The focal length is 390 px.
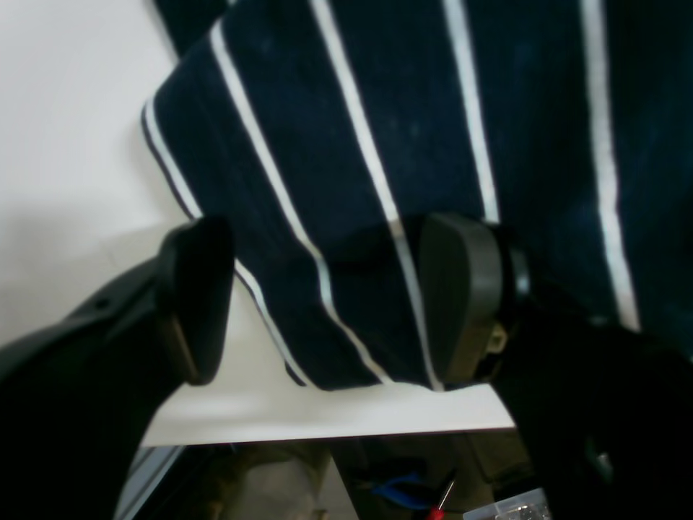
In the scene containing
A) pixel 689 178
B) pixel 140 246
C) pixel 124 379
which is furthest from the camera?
pixel 140 246

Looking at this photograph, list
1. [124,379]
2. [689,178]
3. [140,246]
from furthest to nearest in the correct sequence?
[140,246] → [689,178] → [124,379]

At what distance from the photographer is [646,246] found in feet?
0.391

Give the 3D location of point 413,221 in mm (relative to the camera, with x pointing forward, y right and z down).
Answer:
(134, 23, -13)

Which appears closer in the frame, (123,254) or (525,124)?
(525,124)

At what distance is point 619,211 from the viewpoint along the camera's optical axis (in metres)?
0.117

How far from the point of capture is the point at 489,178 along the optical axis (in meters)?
0.124

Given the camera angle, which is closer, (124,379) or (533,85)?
(124,379)

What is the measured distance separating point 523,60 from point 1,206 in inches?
8.83

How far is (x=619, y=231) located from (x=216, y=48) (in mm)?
134

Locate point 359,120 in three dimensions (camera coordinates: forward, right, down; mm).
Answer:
(123, 4, -44)

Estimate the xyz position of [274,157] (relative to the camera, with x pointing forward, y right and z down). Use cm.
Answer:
(13.0, -2.4, -3.4)

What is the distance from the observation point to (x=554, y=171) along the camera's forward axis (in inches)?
4.68

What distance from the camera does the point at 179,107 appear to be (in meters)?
0.131

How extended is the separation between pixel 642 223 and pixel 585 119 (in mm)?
36

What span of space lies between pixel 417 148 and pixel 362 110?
2.1 cm

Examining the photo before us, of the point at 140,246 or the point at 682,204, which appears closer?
the point at 682,204

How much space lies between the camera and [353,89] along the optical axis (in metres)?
0.120

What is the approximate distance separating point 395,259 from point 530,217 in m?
0.045

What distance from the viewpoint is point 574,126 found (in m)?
0.113

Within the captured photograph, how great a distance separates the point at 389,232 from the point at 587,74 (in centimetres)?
7.1

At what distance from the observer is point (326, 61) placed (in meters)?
0.117

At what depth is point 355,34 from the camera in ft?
0.371
